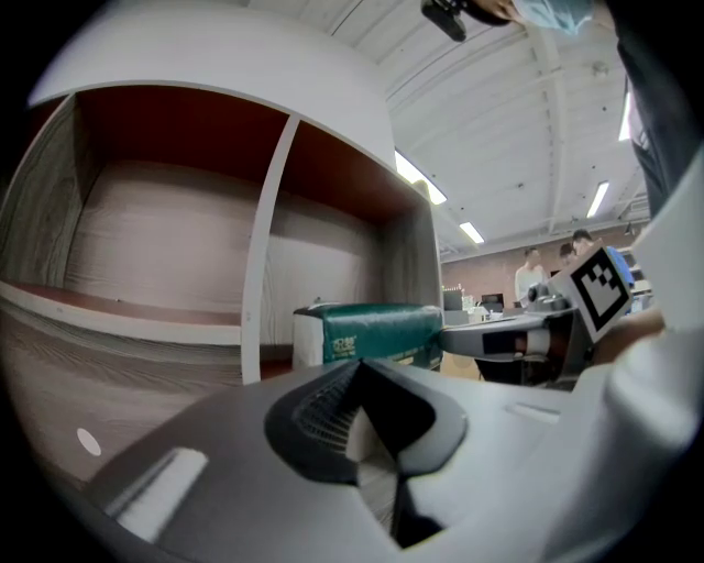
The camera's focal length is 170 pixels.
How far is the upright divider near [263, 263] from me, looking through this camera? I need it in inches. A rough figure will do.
Approximately 4 inches.
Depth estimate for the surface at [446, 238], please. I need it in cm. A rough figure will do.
I'd say 364 centimetres.
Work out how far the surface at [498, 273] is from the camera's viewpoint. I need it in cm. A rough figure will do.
About 339 centimetres.
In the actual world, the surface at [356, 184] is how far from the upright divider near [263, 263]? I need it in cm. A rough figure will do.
roughly 21 centimetres
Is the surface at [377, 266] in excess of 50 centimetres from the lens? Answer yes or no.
No
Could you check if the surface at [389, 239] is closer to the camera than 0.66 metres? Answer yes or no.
Yes
